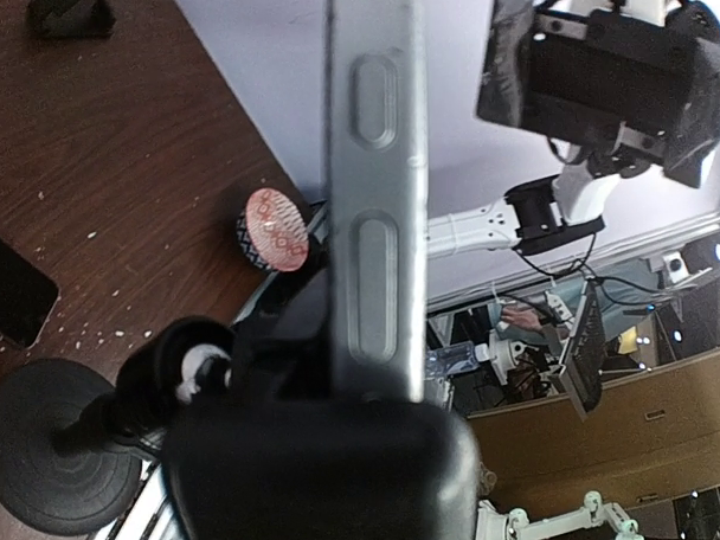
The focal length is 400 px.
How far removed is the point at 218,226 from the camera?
1.639 feet

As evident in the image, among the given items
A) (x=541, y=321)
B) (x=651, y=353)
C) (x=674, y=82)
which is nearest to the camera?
(x=674, y=82)

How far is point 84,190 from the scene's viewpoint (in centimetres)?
34.4

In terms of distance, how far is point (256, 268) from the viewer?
537 millimetres

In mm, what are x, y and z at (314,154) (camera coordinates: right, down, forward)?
(-85, -213, 713)

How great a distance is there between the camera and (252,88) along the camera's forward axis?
26.20 inches

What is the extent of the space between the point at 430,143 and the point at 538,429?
8.440 feet

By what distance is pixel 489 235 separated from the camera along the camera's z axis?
499mm

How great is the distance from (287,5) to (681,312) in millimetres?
4784

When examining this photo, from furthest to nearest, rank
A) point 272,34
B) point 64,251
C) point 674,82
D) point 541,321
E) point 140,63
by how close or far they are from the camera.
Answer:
1. point 541,321
2. point 272,34
3. point 140,63
4. point 64,251
5. point 674,82

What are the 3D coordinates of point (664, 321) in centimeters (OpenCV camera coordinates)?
(347.7, 56.8, 360.6)

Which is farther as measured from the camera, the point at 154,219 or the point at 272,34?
the point at 272,34

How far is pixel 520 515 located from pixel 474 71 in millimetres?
1001

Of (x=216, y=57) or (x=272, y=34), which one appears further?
(x=216, y=57)

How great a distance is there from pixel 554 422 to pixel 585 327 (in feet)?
7.594

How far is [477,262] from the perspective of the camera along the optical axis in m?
0.732

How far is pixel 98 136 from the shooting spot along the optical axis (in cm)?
37.1

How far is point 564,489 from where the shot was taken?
2.063 metres

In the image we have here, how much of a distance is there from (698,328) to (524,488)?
2649 mm

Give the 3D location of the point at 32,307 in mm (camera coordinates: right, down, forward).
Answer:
(-285, 30, 266)

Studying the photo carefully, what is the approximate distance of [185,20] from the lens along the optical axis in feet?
1.773

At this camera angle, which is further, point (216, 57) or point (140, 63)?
point (216, 57)

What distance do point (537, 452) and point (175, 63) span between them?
286.5 centimetres
